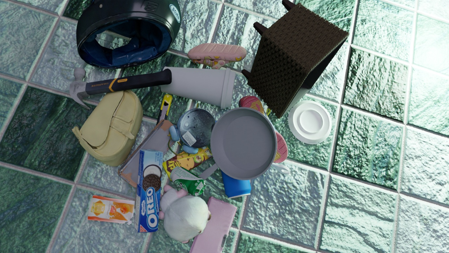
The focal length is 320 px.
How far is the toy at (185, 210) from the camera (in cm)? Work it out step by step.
Opposite edges: (182, 189), (182, 243)
Real size across the line of sight ≈ 15.4 cm
Size in pixels = 243 - 189 = 54 px
Depth = focal length · real size / size in pixels = 320 · 15.4 / 54 = 91.3 cm
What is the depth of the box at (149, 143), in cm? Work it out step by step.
Opposite edges: (173, 124), (124, 180)
Real size across the line of sight ≈ 22.0 cm
Size in pixels = √((173 - 124)² + (180 - 124)²) = 74 px
Depth = focal length · real size / size in pixels = 320 · 22.0 / 74 = 95.1 cm
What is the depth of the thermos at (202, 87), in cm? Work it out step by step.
Opposite edges: (161, 85), (232, 95)
Real size across the line of sight ≈ 22.8 cm
Size in pixels = √((232 - 161)² + (95 - 85)²) = 72 px
Depth = focal length · real size / size in pixels = 320 · 22.8 / 72 = 101.3 cm
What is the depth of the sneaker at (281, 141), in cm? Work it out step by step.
Opposite edges: (245, 96), (285, 159)
Real size across the line of sight ≈ 24.1 cm
Size in pixels = √((285 - 245)² + (159 - 96)²) = 75 px
Depth = focal length · real size / size in pixels = 320 · 24.1 / 75 = 102.8 cm
